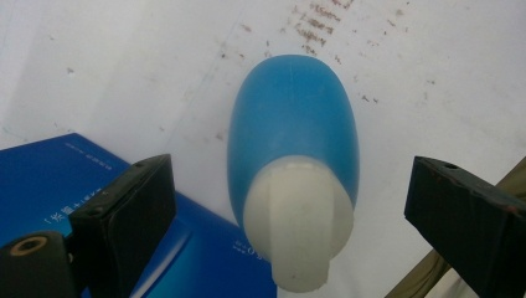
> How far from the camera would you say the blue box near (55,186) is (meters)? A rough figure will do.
Approximately 0.20 m.
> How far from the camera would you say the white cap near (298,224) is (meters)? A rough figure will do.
Approximately 0.07 m.
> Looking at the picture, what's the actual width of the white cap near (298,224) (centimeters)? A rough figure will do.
Best guess: 3 cm.
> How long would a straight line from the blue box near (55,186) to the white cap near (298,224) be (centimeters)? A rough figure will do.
roughly 21 cm
